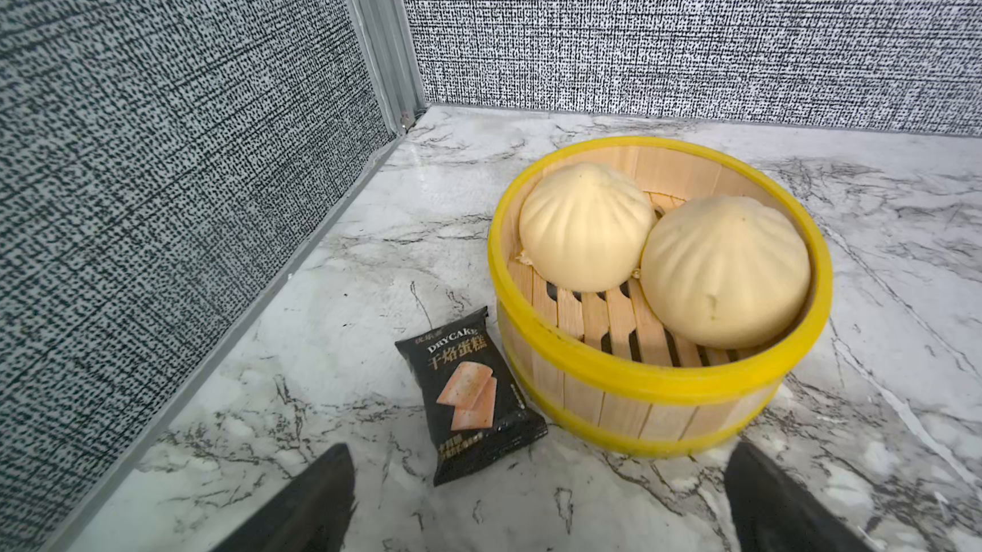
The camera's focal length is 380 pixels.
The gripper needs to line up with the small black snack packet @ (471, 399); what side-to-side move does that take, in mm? 29 millimetres to the left, roughly.
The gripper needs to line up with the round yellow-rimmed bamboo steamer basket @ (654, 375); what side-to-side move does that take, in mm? 45 millimetres to the right, roughly.
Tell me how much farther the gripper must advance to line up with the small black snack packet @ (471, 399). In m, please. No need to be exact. 0.07 metres or so.
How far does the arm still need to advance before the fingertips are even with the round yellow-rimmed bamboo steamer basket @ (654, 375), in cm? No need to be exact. Around 4 centimetres forward.
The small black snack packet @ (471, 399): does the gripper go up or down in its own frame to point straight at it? Move the gripper down.
